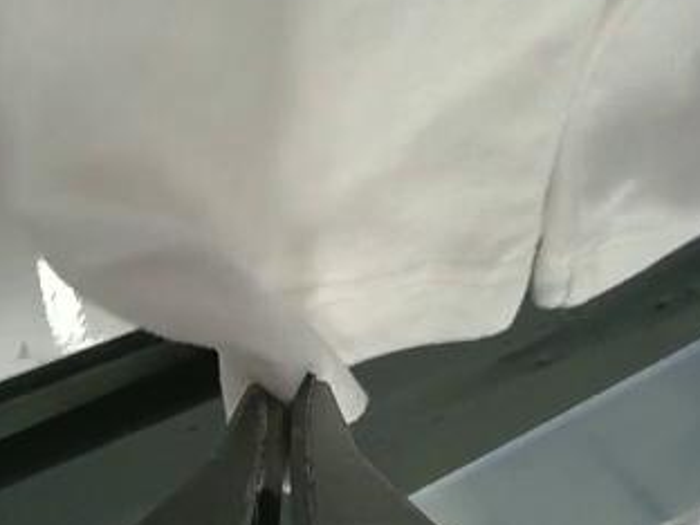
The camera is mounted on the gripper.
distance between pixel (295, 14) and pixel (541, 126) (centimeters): 7.2
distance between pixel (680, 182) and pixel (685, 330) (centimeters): 17.6
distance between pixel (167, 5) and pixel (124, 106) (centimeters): 1.7
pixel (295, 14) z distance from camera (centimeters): 13.9
